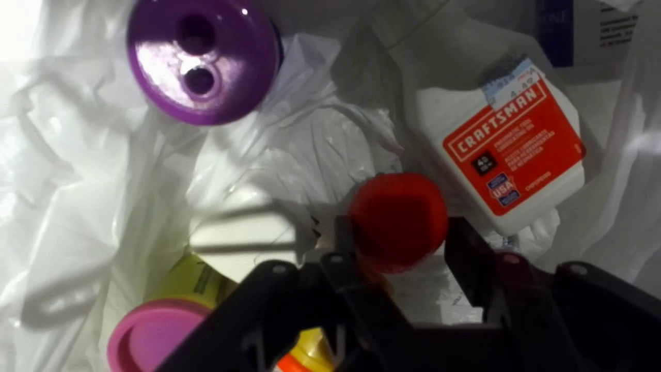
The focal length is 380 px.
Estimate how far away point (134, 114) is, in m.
0.13
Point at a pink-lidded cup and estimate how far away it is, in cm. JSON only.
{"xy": [159, 336], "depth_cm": 15.3}
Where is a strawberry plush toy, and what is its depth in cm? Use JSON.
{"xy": [408, 206], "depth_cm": 15.7}
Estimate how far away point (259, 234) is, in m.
0.17
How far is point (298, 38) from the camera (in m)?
0.16
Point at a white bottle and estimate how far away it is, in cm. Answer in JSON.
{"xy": [517, 149], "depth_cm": 15.5}
